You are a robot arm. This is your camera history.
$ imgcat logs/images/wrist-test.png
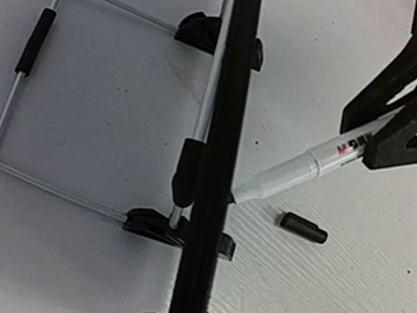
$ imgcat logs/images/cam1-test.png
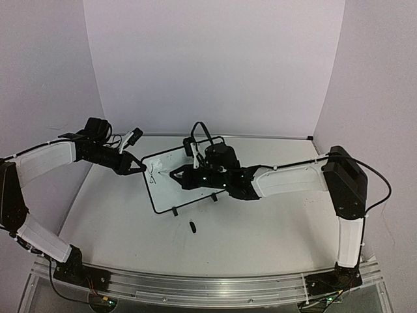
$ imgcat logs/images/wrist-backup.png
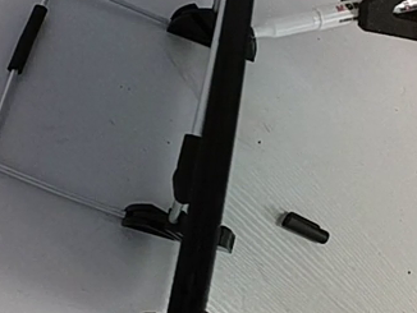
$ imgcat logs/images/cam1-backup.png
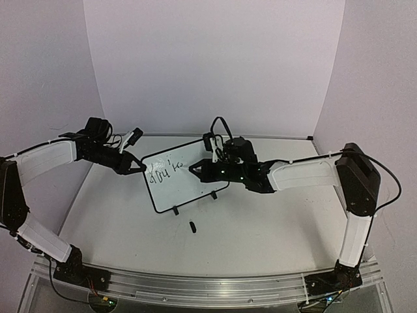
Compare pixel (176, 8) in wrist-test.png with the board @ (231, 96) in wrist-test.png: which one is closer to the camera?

The board @ (231, 96) in wrist-test.png sits closer.

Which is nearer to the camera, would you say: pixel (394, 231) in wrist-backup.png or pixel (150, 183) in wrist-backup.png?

Pixel (150, 183) in wrist-backup.png is in front.

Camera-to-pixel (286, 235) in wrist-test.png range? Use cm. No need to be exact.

It's roughly 34 cm from the lens.

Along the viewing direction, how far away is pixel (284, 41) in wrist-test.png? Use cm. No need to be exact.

It's about 39 cm away.

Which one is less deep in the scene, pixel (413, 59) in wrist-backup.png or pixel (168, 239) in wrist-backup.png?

Pixel (168, 239) in wrist-backup.png.

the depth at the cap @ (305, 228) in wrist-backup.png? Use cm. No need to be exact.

I'd say 33 cm.

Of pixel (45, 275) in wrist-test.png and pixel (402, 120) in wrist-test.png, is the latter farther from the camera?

no

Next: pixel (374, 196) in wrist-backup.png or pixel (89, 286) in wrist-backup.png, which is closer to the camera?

Pixel (89, 286) in wrist-backup.png is closer.

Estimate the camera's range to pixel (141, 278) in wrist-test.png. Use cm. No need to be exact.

28 cm.

